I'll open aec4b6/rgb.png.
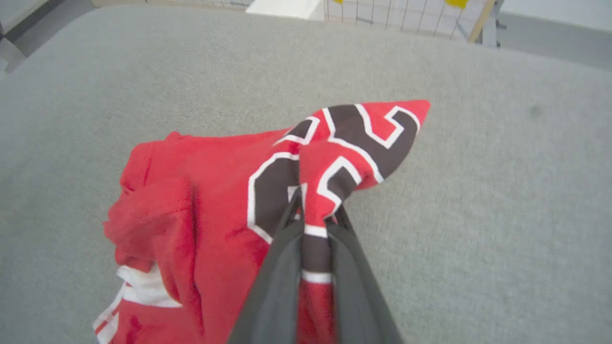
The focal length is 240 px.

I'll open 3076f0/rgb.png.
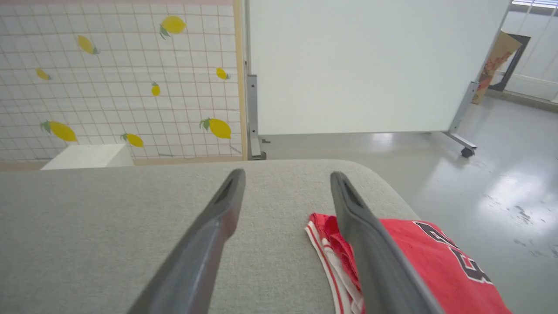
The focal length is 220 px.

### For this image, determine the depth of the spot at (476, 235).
71.8 centimetres

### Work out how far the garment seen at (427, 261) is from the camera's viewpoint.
21.8 centimetres

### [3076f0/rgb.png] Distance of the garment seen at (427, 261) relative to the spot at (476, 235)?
74.3 centimetres

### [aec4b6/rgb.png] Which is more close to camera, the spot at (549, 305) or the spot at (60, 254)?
the spot at (549, 305)

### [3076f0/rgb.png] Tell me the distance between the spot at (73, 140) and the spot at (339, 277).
107.3 centimetres

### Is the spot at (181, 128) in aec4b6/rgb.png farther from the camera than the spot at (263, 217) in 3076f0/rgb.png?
no

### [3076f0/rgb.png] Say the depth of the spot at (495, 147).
124.0 centimetres

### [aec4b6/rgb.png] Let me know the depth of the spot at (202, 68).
28.5 centimetres

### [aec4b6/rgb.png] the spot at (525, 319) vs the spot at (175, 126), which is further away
the spot at (175, 126)

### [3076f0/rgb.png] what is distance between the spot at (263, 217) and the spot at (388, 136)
124.7 centimetres

